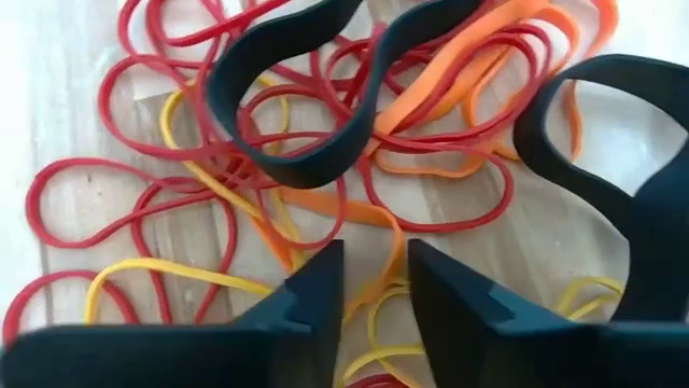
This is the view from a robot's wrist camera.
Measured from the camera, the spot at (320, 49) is 11.9 cm away.
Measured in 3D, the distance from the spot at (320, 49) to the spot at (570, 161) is 9.0 cm.
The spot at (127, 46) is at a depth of 12.0 cm.
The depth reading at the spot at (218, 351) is 3.4 cm.
